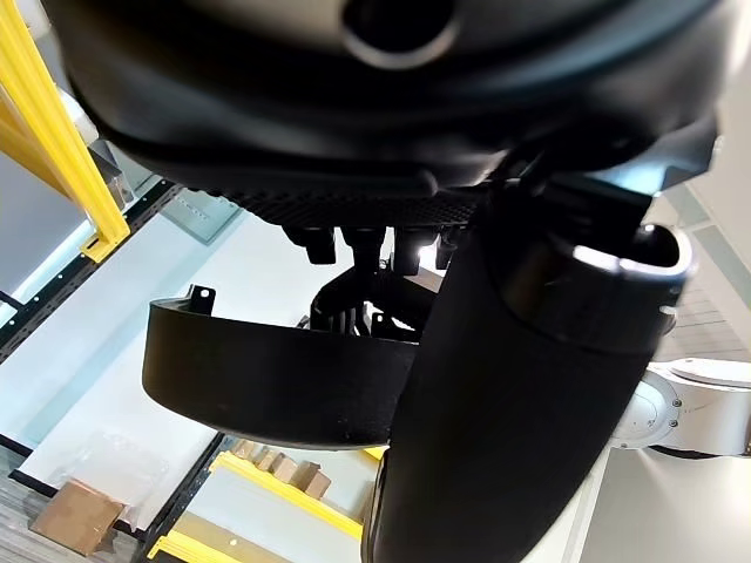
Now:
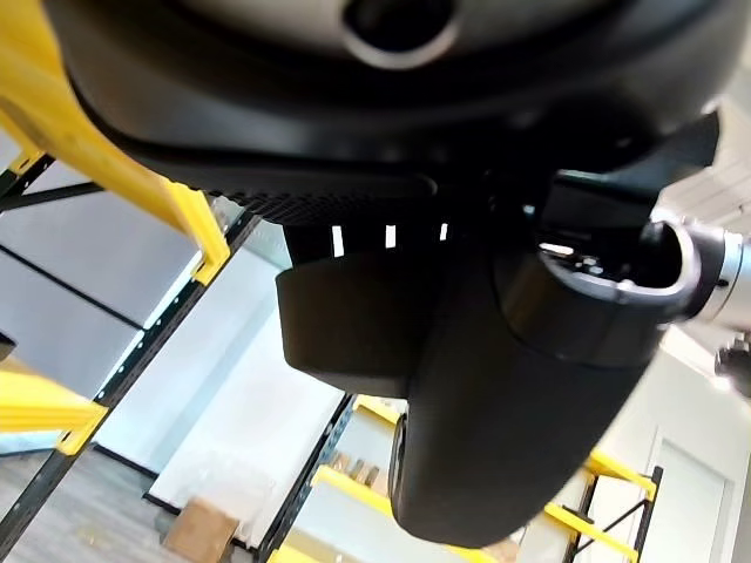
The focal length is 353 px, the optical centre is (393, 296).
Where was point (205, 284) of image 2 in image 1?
[97, 262]
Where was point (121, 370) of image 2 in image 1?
out of view
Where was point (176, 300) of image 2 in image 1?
[60, 277]
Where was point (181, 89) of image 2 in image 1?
on the gripper
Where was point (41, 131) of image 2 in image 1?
out of view
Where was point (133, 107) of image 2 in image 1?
on the gripper
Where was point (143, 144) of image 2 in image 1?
on the gripper
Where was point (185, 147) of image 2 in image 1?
on the gripper
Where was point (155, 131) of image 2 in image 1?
on the gripper
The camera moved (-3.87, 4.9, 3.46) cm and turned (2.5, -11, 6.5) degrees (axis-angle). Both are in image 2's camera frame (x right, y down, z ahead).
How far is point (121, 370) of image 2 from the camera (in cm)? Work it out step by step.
Match in image 1: out of view, so can't triangulate
Depth by eye ~ 67.4 cm
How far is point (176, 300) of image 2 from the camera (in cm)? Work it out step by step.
Match in image 1: (60, 277)
Lens distortion: small
With the camera's turn undone = (60, 277) rotated by (-2.5, 11, -6.5) degrees = (170, 323)
Shift in y = 323 - 300 = 23 px
Pixels from centre = 323 - 296 = 27 px
Depth = (focal length * move down - pixels from centre * move ahead) / shift = (353 * 4.9 - 27 * 3.46) / 23 = (1729.7 - 93.42) / 23 = 1636.28 / 23 = 71.1 cm
